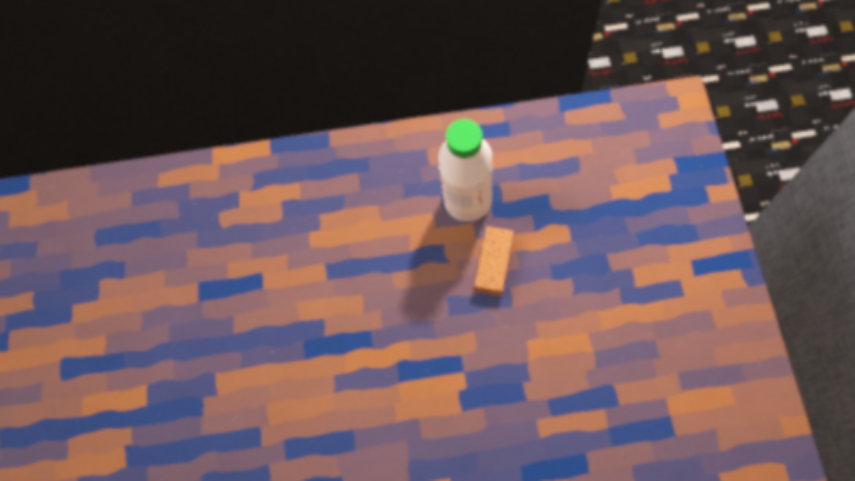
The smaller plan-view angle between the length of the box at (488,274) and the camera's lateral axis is 77 deg.
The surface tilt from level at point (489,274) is 0 deg.
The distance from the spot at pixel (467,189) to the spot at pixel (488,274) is 8cm.
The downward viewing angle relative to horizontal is 68 deg.
